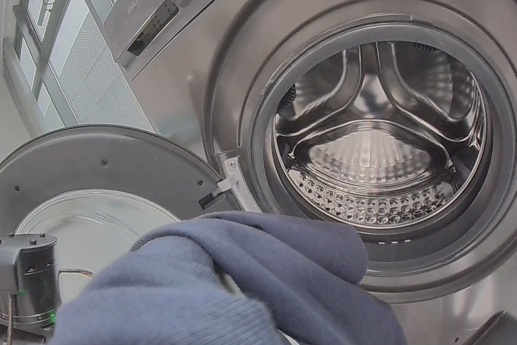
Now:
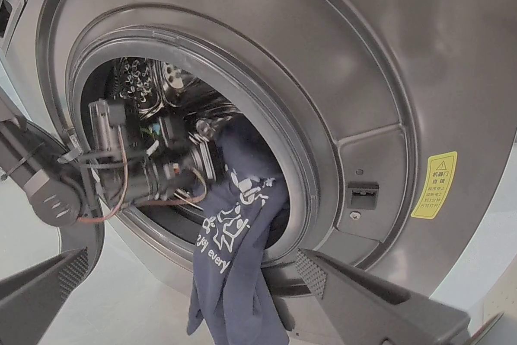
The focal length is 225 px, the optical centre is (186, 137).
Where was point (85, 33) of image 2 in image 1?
[308, 26]
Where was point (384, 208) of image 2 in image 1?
moved
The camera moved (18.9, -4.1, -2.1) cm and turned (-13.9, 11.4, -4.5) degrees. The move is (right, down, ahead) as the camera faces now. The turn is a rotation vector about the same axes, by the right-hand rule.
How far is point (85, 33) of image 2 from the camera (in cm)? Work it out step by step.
Match in image 1: (308, 26)
Lens distortion: too large to triangulate
Estimated depth ≈ 19.7 cm
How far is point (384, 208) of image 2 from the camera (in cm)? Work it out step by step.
Match in image 1: it moved, so can't triangulate
Estimated depth ≈ 12.2 cm
